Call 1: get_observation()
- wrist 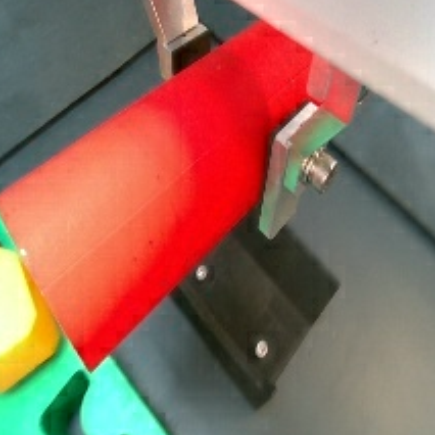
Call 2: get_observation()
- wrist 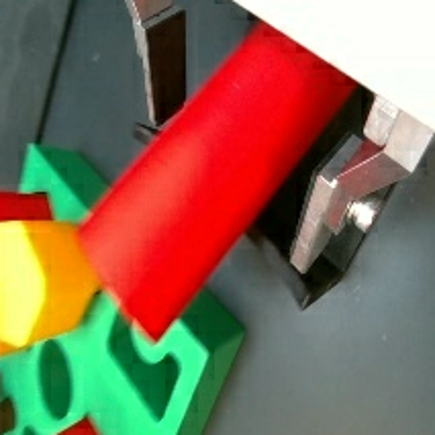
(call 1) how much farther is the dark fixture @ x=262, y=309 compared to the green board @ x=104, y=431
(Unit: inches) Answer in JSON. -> {"estimate_in": 3.2}
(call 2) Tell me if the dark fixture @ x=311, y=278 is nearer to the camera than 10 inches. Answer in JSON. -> {"estimate": true}
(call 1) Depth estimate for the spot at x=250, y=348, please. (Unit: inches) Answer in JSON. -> {"estimate_in": 11.0}
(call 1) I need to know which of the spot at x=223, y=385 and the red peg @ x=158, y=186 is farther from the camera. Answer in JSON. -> {"estimate": "spot at x=223, y=385"}
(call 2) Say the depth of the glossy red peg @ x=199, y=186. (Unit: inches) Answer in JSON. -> {"estimate_in": 4.8}
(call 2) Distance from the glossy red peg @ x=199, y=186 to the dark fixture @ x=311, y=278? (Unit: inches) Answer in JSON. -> {"estimate_in": 2.5}
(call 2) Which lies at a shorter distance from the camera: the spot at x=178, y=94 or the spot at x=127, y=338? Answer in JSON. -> {"estimate": "spot at x=178, y=94"}
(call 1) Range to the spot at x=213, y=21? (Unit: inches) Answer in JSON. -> {"estimate_in": 17.1}
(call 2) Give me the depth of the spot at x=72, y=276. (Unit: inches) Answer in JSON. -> {"estimate_in": 8.3}
